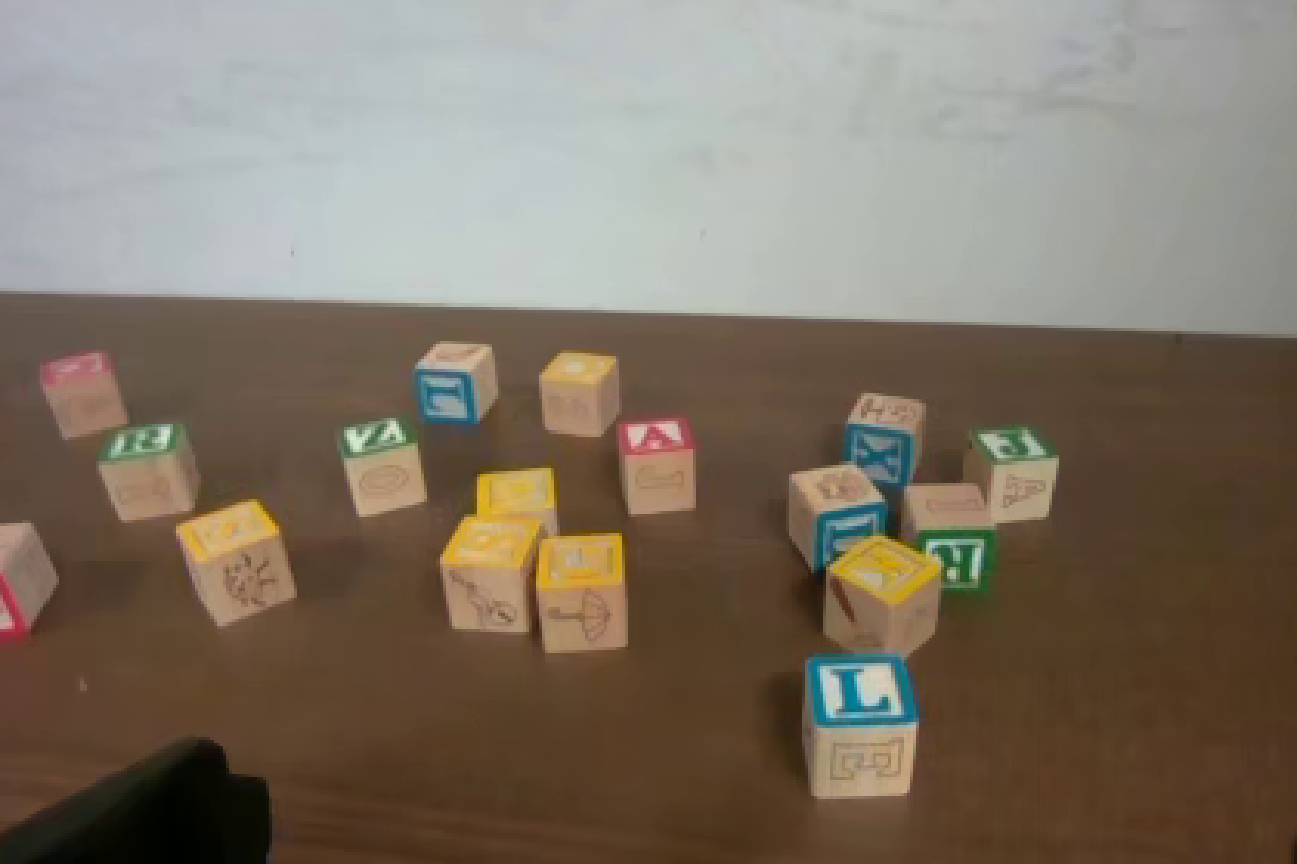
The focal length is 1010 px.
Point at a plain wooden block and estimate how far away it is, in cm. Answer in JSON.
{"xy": [487, 558], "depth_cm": 36.4}
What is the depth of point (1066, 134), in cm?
56.0
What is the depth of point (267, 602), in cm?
38.8
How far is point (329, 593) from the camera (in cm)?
39.6
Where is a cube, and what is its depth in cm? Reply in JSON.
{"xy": [577, 574], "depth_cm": 35.5}
